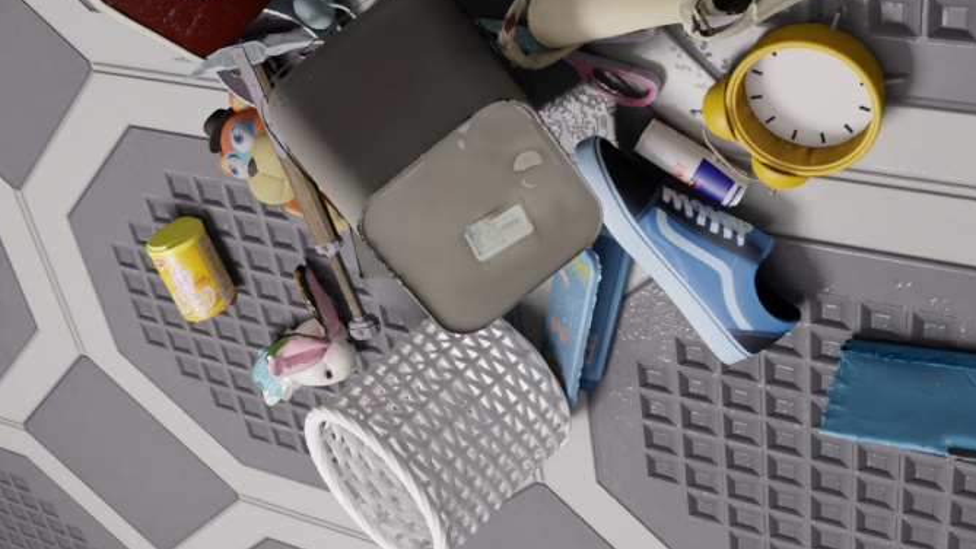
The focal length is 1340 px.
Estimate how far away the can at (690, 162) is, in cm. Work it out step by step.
Edge pixels: (641, 134), (744, 194)
Real span across the line of sight ≈ 9.8 cm
Span in pixels = √((744 − 641)² + (194 − 134)²) = 119 px
Distance from the camera = focal length × real span ÷ span in pixels = 1340 × 9.8 ÷ 119 = 110.4 cm
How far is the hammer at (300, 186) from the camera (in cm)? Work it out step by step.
Edge pixels: (208, 54), (374, 334)
Real span across the line of sight ≈ 29.8 cm
Span in pixels = √((374 − 208)² + (334 − 54)²) = 326 px
Distance from the camera = focal length × real span ÷ span in pixels = 1340 × 29.8 ÷ 326 = 122.5 cm
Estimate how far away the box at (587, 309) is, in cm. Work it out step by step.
Edge pixels: (613, 239), (568, 402)
Real span across the line of sight ≈ 15.8 cm
Span in pixels = √((613 − 568)² + (402 − 239)²) = 169 px
Distance from the camera = focal length × real span ÷ span in pixels = 1340 × 15.8 ÷ 169 = 125.3 cm
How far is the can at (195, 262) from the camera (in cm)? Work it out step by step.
Edge pixels: (167, 223), (215, 316)
Real span across the line of sight ≈ 11.7 cm
Span in pixels = √((215 − 167)² + (316 − 223)²) = 105 px
Distance from the camera = focal length × real span ÷ span in pixels = 1340 × 11.7 ÷ 105 = 149.3 cm
